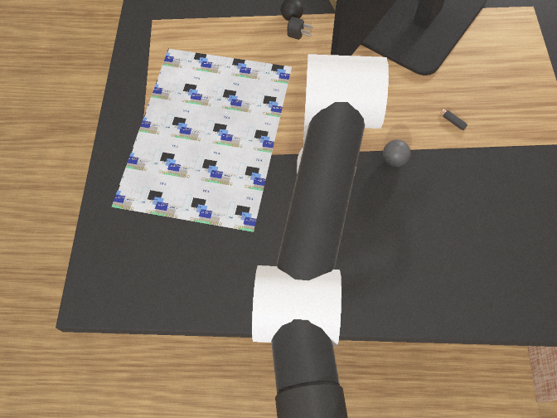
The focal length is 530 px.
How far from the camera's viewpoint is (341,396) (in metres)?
0.40

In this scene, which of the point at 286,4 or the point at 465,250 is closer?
the point at 465,250

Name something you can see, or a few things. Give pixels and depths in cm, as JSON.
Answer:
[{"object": "plug", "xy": [297, 28], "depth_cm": 87.1}]

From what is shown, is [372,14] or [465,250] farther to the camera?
[465,250]

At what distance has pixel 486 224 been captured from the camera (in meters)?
0.75

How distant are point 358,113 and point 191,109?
0.43 meters

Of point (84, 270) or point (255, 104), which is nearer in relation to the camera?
point (84, 270)

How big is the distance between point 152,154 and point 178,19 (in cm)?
27.0

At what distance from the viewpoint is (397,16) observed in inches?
35.62

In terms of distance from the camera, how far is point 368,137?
817mm

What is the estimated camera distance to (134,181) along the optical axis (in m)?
0.79

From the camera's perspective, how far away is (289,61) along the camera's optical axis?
0.88 meters

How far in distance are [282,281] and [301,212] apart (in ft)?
0.20

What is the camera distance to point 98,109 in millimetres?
1612

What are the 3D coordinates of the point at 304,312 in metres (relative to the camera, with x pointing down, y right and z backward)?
(0.082, 0.021, -0.424)

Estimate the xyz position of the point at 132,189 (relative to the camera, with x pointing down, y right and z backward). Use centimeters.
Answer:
(-2.9, -21.4, -78.5)

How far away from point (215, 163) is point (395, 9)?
41.6 centimetres

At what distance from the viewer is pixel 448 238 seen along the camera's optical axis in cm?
74.6
